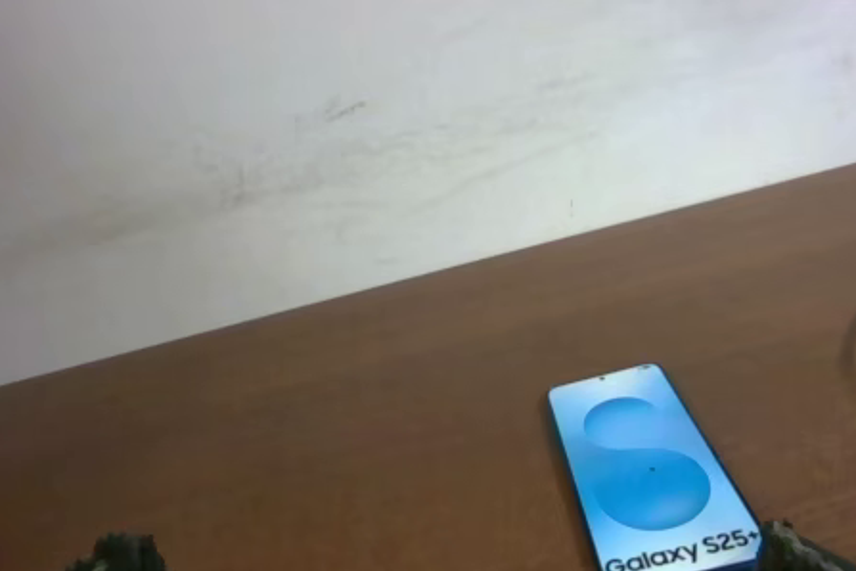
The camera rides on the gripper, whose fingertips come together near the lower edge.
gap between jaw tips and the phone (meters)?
Around 0.225 m to the phone.
